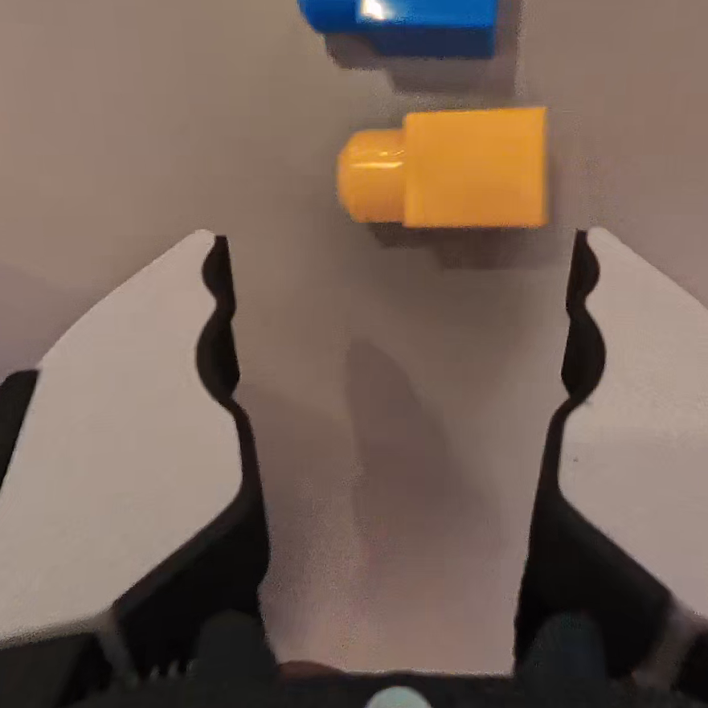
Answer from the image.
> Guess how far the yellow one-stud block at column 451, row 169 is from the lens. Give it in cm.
17.1 centimeters, roughly.
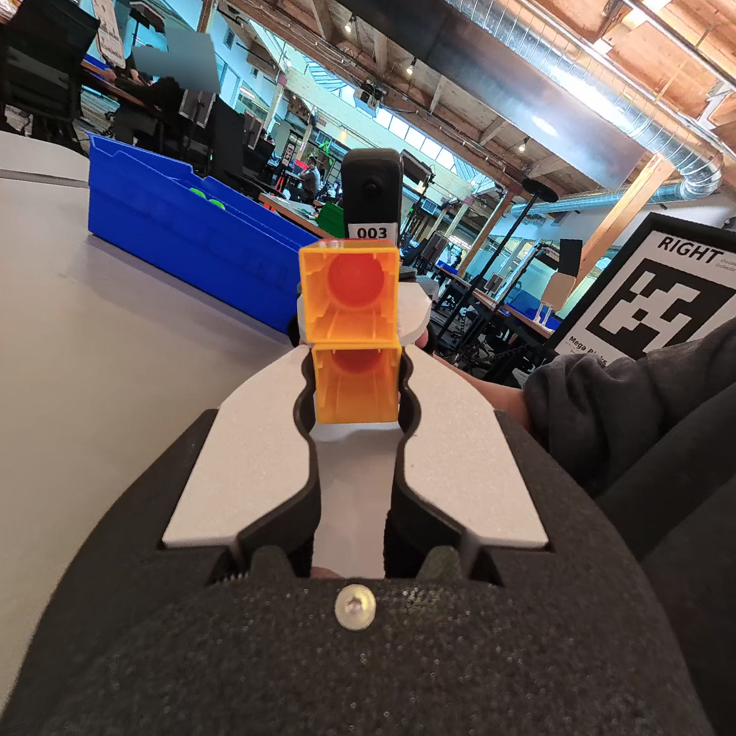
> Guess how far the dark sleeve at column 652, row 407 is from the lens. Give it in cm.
36.8 centimeters, roughly.
